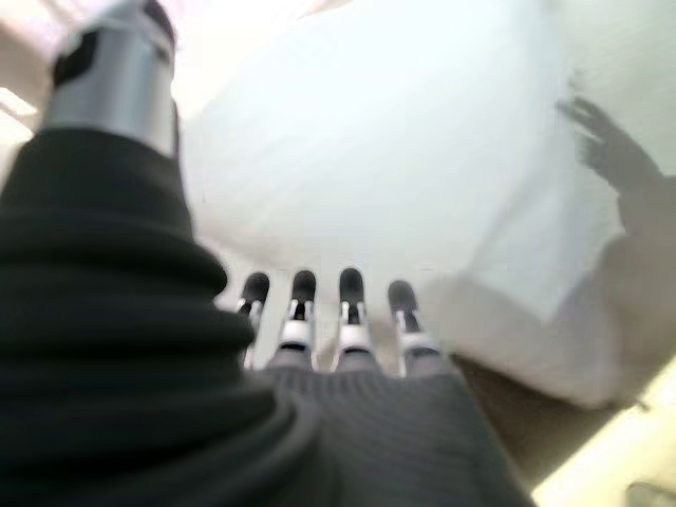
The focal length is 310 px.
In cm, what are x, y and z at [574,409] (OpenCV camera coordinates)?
(31.6, 18.2, 37.4)

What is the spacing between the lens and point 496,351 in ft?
1.011

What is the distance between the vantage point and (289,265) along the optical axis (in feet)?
1.414

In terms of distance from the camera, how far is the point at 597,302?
0.305 meters

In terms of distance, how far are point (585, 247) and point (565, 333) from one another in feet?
0.297

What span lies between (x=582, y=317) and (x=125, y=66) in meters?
0.389

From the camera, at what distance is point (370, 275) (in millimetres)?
360

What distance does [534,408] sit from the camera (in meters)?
0.381

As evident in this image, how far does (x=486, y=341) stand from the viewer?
309 mm

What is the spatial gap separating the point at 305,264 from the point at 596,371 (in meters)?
0.322

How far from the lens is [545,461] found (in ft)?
1.241

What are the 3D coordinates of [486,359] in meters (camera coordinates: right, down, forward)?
(0.177, 0.103, 0.318)

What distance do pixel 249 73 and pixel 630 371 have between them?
850mm

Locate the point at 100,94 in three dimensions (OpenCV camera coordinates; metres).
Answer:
(-0.041, -0.032, 0.062)

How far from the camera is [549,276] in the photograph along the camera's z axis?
11.74 inches

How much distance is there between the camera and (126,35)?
6.7 cm

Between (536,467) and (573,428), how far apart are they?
6.5 cm
